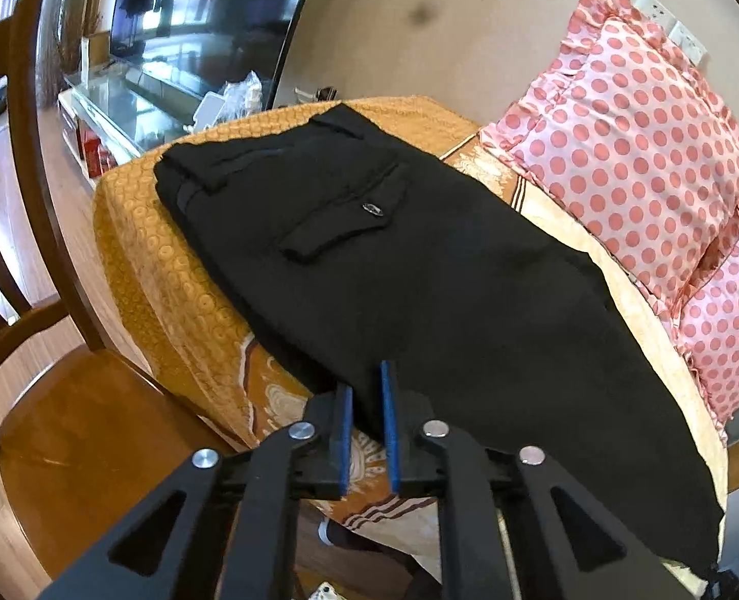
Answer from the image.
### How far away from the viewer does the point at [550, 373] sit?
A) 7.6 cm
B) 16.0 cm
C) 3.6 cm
B) 16.0 cm

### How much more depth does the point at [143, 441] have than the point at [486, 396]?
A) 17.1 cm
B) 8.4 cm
A) 17.1 cm

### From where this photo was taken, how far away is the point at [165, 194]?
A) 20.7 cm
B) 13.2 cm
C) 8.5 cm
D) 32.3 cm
B) 13.2 cm

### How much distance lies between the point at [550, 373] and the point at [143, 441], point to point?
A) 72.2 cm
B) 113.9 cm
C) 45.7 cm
C) 45.7 cm

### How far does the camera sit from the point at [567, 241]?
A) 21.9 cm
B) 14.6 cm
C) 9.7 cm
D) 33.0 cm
D) 33.0 cm

